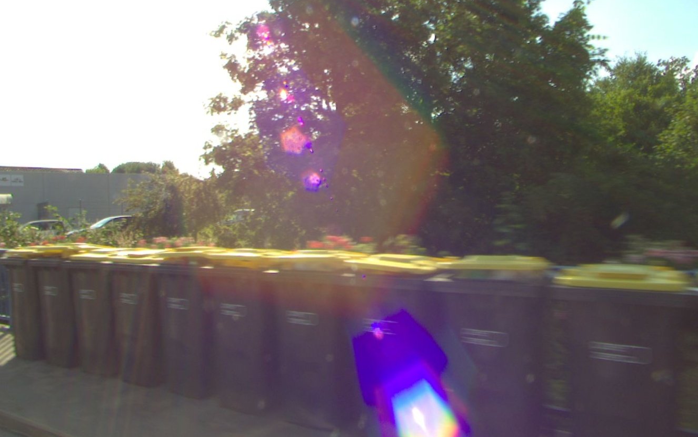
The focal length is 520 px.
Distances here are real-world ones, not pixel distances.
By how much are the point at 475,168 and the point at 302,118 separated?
15.7 ft

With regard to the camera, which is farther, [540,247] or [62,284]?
[540,247]

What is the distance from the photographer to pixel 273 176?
12.8 meters

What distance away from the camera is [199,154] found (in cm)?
1492

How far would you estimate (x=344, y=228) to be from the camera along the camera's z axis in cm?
1293

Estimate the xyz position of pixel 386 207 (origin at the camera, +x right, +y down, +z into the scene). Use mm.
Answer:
(995, -273, 13873)

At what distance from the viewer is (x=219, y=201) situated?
1545 centimetres

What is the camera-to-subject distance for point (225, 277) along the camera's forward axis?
11.8 ft

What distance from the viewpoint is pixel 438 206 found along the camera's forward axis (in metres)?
13.8

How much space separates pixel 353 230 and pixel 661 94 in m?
33.9

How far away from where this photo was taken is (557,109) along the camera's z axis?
13.5 metres

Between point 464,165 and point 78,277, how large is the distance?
10740 millimetres

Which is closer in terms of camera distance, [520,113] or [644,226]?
[644,226]

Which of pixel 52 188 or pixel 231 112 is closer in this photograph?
pixel 231 112

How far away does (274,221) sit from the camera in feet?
49.2

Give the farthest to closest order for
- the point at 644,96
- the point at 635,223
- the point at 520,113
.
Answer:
the point at 644,96 > the point at 520,113 > the point at 635,223

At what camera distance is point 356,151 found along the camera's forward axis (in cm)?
1171

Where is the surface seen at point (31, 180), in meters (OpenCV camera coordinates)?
(-21.73, -2.55, 34.97)

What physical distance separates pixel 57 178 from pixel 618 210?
36641 mm

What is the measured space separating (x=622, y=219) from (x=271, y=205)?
30.4ft

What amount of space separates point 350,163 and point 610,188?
5.52 metres

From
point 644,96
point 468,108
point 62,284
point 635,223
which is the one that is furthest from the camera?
point 644,96

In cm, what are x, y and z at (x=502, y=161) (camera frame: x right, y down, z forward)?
(420, -149, 1420)
